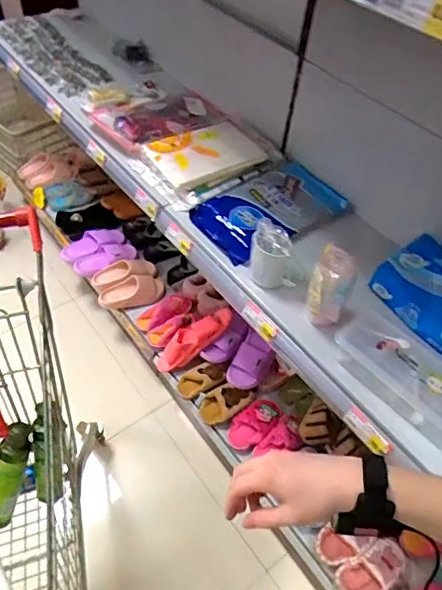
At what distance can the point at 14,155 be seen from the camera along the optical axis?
1922 mm

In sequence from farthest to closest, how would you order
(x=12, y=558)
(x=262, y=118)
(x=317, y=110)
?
(x=262, y=118) → (x=317, y=110) → (x=12, y=558)

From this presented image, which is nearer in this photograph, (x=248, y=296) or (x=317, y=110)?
(x=248, y=296)

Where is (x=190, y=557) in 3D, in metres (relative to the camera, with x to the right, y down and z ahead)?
(-0.089, 0.750, 1.318)

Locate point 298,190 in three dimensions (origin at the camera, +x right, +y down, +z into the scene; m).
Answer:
(0.180, -0.242, 1.065)

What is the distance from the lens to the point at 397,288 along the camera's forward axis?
34.65 inches

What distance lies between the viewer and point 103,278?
61.30 inches

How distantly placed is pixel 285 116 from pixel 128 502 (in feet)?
3.812

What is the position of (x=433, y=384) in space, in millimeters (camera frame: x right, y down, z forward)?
(337, 142, 728)

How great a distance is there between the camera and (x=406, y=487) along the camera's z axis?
1.462 ft

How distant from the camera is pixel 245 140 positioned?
112.0cm

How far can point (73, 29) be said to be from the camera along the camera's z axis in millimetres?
1453

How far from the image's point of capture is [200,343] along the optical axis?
136.6 cm

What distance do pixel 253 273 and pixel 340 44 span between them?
0.444m

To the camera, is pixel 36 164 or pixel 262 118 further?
pixel 36 164

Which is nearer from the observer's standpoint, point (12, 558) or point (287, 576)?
point (12, 558)

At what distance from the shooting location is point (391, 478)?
45.3 centimetres

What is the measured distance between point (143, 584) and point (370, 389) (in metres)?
0.898

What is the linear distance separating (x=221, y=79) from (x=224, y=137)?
19.7 centimetres

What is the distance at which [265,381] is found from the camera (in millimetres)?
1367

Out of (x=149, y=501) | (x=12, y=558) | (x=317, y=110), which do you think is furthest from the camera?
(x=149, y=501)

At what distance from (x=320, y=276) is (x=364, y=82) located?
1.293 ft

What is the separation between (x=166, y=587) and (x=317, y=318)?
3.038 ft
